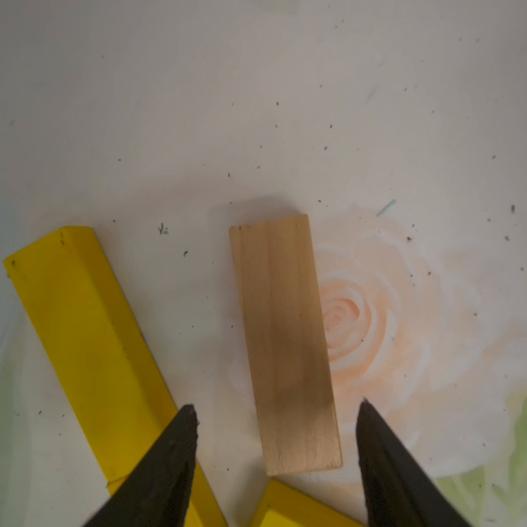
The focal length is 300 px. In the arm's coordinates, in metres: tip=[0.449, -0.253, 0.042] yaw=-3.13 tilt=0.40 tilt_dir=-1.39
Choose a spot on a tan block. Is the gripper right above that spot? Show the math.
Tan block: at (285, 341)
Where the gripper would land: (283, 398)
Offset right in the picture ≈ 0.001 m
Offset up in the picture ≈ 0.020 m
Picture right, in the arm's axes = (cos(yaw), sin(yaw)) = (cos(-3.13), sin(-3.13)) = (-1.000, -0.012)
Picture up, in the arm's axes = (-sin(yaw), cos(yaw)) = (0.012, -1.000)
Move = offset right × picture right + offset up × picture up = 0.001 × (-1.000, -0.012) + 0.020 × (0.012, -1.000) = (-0.001, -0.020) m
New position = tip + move = (0.449, -0.253) + (-0.001, -0.020) = (0.448, -0.273) m
Length of the move = √((-0.001)² + (-0.020)²) = 0.02002 m
Lined up (within 0.02 m)? 0.02002 ≥ 0.02, so no
